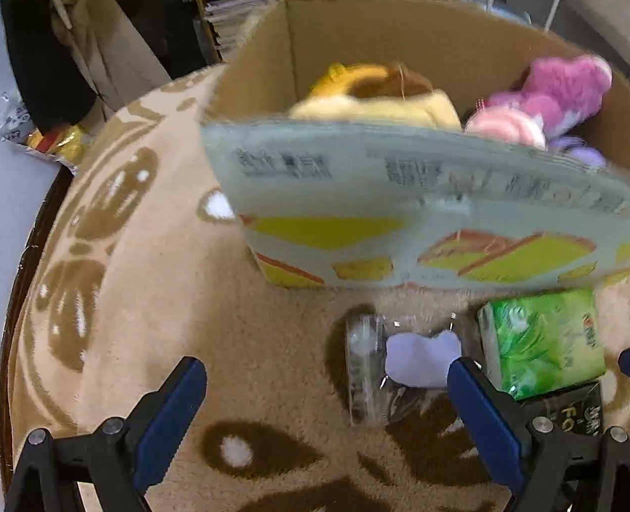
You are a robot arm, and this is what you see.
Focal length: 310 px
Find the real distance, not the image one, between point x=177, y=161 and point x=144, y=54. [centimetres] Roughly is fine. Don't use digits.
seventy centimetres
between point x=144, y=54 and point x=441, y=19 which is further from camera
point x=144, y=54
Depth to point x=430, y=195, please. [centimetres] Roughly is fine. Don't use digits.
nine centimetres
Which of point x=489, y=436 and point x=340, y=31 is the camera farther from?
point x=340, y=31
